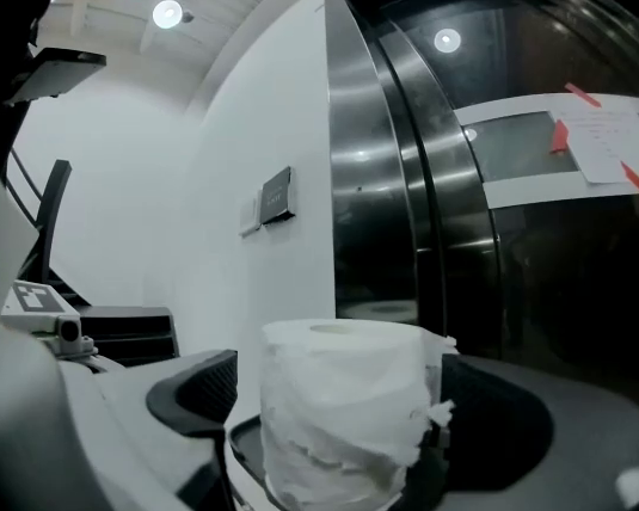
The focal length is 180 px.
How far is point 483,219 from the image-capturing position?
23.8 centimetres

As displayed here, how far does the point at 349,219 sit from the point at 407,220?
5.3 cm

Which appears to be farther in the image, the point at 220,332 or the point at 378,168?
the point at 220,332

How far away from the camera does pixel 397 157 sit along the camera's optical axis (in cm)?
13.7

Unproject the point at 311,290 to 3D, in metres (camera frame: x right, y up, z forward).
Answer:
(-0.012, -0.049, 0.247)

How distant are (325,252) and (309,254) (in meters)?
0.029

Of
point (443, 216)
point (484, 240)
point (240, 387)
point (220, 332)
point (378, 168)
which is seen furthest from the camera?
point (220, 332)

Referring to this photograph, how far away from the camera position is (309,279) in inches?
9.87

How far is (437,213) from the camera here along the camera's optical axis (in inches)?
11.31

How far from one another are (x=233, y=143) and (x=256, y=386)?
74.3 cm

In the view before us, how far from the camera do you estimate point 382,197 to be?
0.468 feet

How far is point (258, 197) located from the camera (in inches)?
13.99

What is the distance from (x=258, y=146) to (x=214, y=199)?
272 millimetres

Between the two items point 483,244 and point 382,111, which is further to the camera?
point 483,244

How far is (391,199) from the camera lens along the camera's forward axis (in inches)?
5.41

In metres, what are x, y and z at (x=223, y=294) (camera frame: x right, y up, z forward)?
(-0.254, -0.100, 0.444)

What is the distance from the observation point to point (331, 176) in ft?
0.600
